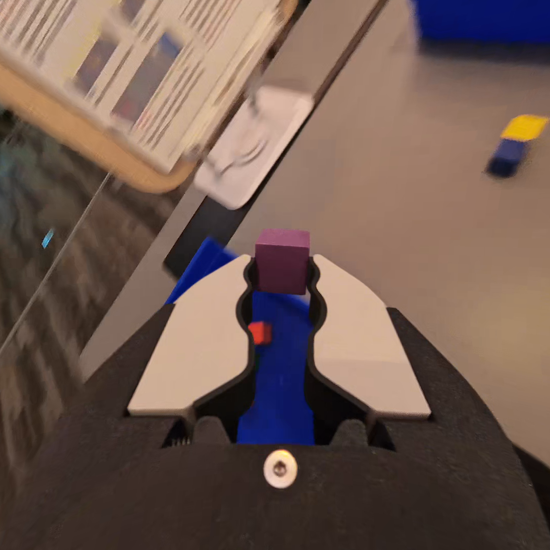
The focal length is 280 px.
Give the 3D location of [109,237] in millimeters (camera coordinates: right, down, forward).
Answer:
(-1251, -277, 2133)

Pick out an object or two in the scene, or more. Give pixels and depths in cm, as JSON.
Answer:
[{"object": "grey worktop", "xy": [418, 231], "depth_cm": 32.5}, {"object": "matte purple cube", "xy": [282, 261], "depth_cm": 12.6}]

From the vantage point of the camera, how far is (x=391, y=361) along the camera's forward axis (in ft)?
0.24

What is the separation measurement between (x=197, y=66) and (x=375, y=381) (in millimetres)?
401

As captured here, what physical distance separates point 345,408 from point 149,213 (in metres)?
2.12

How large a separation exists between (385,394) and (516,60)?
0.47 metres

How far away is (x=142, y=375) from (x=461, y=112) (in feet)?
1.45

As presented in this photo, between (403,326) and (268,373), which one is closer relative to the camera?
(403,326)

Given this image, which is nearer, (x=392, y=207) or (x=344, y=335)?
(x=344, y=335)

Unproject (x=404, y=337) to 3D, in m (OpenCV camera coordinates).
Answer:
(0.039, 0.019, 0.082)

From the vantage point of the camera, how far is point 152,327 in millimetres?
85

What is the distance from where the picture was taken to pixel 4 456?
1997 millimetres

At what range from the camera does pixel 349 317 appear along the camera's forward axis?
0.09 m

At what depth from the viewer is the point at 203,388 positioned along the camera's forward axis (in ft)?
0.22

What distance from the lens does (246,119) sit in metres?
0.53

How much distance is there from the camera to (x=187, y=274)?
0.35m

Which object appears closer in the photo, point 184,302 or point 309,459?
point 309,459

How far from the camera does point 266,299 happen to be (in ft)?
1.32
